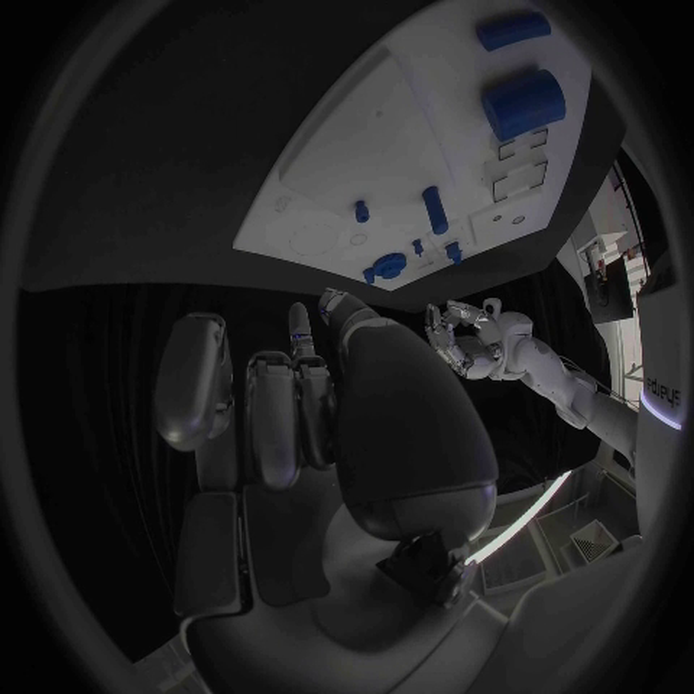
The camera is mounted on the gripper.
The depth of the spot at pixel 295,168 is 11.8 centimeters.
In this image, the depth of the spot at pixel 466,156 is roughly 13.0 centimeters.
The z-distance from the camera to the spot at pixel 307,181 is 13.2 centimeters.
The distance between the lens and the spot at pixel 286,273 is 31.0 centimeters.
